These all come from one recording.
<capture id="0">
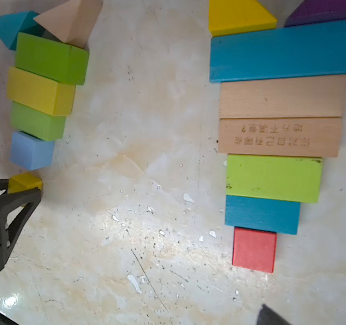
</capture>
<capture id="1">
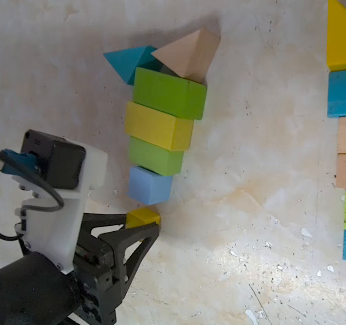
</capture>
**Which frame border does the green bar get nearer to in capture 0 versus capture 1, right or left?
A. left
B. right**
A.

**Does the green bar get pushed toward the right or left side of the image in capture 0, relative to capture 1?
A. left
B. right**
A.

